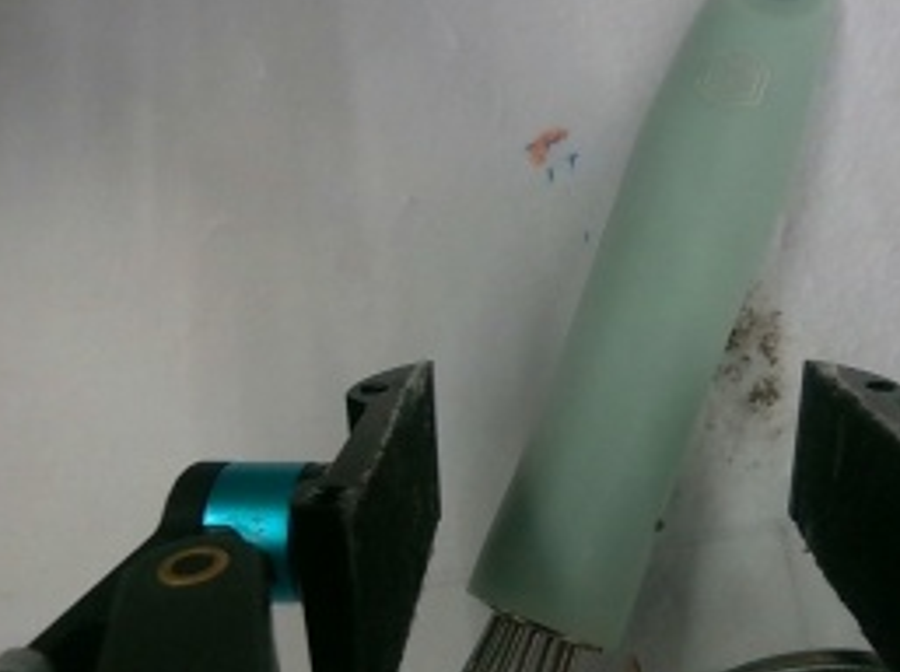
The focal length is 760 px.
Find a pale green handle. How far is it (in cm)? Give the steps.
Location: (695, 211)
Endpoints: (597, 266), (734, 318)
Span in the image = √((734 - 597)² + (318 - 266)²) = 147 px
Real span ≈ 2.1 cm
Distance from the camera = focal length · real span / span in the image = 760 · 2.1 / 147 = 10.9 cm
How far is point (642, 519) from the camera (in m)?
0.102
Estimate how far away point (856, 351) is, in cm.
12.4
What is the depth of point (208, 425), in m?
0.149
